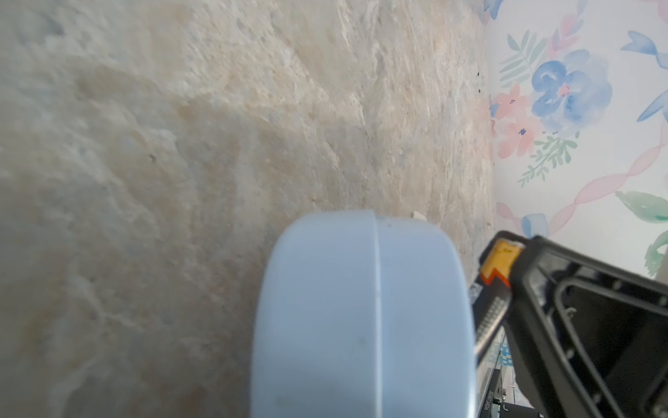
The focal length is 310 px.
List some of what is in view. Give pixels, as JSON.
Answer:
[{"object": "alarm", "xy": [364, 347]}]

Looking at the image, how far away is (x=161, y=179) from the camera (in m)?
0.091

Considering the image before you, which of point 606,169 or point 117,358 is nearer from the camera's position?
point 117,358

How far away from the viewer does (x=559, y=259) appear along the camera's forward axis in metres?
0.089

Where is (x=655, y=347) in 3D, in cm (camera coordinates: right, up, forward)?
(11.0, -4.4, 9.3)

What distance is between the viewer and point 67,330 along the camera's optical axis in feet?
0.235

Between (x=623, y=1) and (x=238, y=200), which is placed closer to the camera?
(x=238, y=200)

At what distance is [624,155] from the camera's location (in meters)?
0.545

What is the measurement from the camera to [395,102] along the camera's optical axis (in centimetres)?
22.7

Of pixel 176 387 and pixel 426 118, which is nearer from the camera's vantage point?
pixel 176 387

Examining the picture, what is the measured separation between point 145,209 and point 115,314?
0.084 ft

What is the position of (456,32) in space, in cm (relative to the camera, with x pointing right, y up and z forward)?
(17.0, 22.6, 41.7)

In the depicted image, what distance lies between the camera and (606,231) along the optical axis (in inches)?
21.95

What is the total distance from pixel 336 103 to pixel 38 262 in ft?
0.424

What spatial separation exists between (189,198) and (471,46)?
54.5cm

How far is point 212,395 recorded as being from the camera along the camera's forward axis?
9.5 cm

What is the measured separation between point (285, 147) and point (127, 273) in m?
0.071

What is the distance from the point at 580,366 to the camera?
8.7 cm
